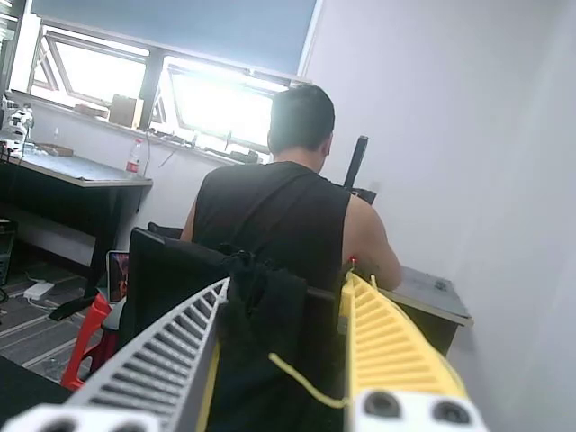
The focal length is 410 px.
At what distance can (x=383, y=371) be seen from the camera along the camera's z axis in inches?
3.72

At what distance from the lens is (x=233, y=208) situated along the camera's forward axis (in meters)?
0.785

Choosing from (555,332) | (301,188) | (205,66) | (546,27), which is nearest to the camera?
(301,188)

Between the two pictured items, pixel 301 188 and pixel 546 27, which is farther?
pixel 546 27

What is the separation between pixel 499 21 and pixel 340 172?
1.100 meters

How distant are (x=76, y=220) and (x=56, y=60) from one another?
1.142 m

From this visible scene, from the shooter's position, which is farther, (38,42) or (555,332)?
(38,42)

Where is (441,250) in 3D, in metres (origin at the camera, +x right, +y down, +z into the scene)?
(0.861, 0.207, 2.159)

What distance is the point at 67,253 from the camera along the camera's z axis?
2.843m

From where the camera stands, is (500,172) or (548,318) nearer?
(548,318)

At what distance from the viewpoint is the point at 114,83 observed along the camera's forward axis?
2797 mm

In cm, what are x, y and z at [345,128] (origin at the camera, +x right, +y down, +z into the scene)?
(38.2, -47.6, 233.3)

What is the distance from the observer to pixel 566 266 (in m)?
1.481

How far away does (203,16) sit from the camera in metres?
2.586

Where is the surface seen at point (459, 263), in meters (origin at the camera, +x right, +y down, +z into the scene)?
(0.949, 0.272, 2.144)

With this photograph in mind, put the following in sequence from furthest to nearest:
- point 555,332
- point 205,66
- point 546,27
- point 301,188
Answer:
point 205,66 → point 546,27 → point 555,332 → point 301,188

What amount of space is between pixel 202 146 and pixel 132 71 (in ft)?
2.293

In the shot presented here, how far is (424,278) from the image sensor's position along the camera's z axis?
2054 mm

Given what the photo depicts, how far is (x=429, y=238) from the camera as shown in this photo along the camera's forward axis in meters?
2.180

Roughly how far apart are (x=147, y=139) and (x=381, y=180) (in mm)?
1561

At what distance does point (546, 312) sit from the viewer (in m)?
1.510

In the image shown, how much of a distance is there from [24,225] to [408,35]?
279.4 centimetres

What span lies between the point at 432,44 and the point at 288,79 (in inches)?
32.11
